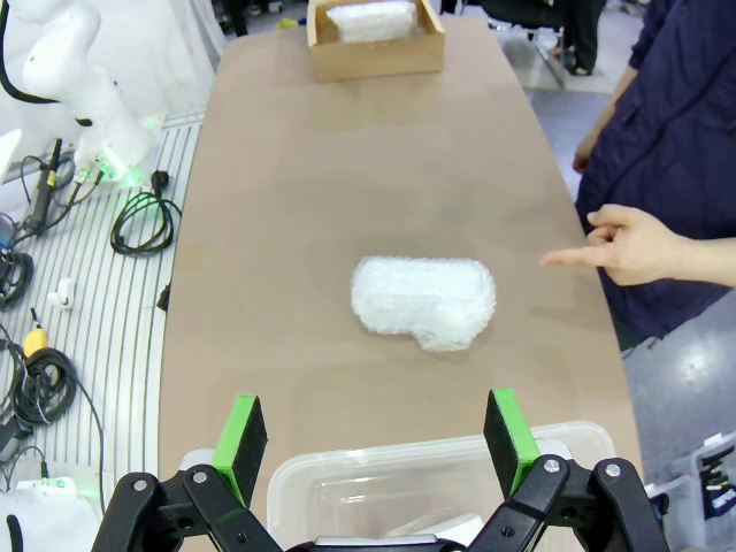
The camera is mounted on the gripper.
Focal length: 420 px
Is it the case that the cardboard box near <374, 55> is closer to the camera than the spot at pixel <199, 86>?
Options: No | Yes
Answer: Yes
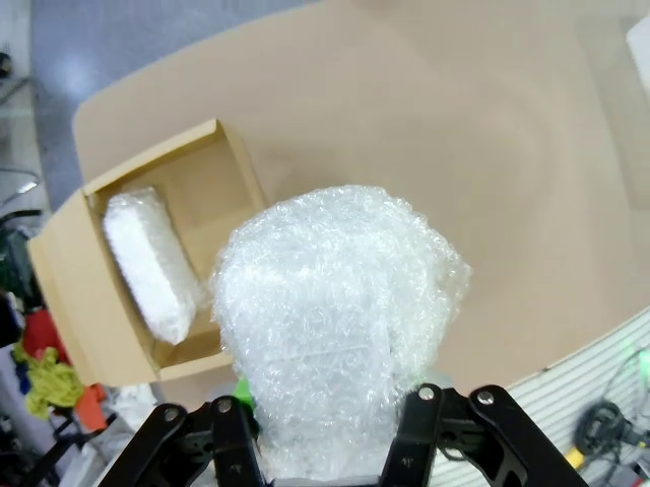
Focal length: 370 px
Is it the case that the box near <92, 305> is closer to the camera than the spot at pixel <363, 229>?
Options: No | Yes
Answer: No
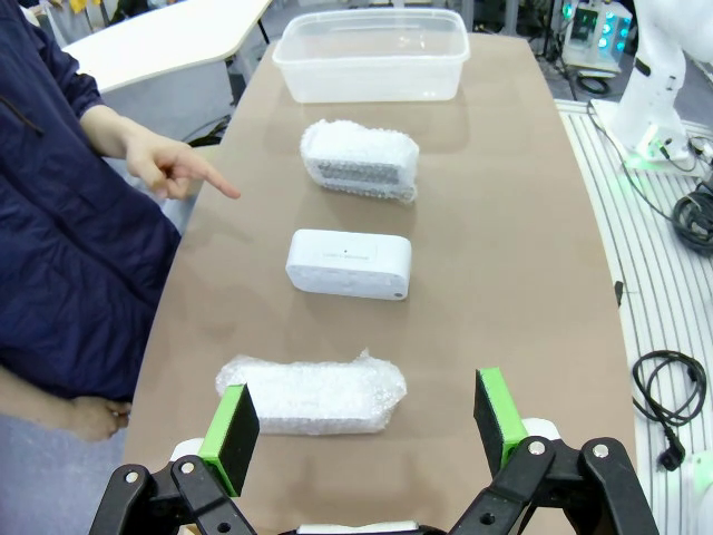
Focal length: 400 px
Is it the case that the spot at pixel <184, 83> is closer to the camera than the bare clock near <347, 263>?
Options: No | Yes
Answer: No
